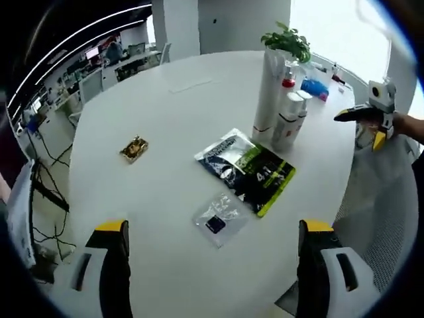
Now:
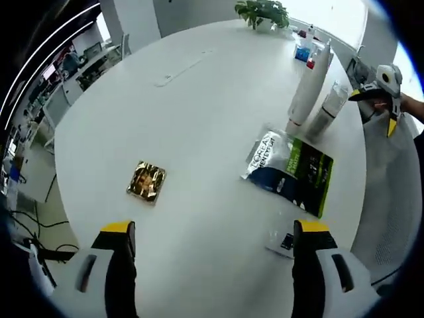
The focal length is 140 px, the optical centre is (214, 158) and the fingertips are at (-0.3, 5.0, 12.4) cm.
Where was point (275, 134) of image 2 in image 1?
[238, 136]
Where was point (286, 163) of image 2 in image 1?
[238, 159]
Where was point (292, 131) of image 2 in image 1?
[256, 137]
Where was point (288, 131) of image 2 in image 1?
[253, 137]
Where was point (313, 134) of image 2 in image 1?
[274, 140]
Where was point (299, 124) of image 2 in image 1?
[261, 130]
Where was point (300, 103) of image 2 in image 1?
[256, 108]
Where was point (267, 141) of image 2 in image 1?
[230, 140]
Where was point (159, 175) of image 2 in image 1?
[144, 146]
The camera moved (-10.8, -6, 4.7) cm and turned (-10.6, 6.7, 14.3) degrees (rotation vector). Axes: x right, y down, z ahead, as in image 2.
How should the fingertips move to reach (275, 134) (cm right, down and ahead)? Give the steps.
Match in image 1: (238, 136)
Lens distortion: too large to triangulate
Estimated depth ≈ 23.2 cm
Right of the camera ≈ 10.9 cm
Down from the camera ≈ -4.4 cm
Offset = (right, down, depth) - fingertips = (10.9, -4.4, 23.2) - (-0.3, 5.0, 12.4) = (11.2, -9.4, 10.8) cm
Between the fingers? no
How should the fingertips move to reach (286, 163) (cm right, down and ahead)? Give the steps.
Match in image 1: (238, 159)
Lens distortion: too large to triangulate
Estimated depth ≈ 20.4 cm
Right of the camera ≈ 11.5 cm
Down from the camera ≈ 0.9 cm
Offset = (right, down, depth) - fingertips = (11.5, 0.9, 20.4) - (-0.3, 5.0, 12.4) = (11.8, -4.1, 8.0) cm
Between the fingers? no
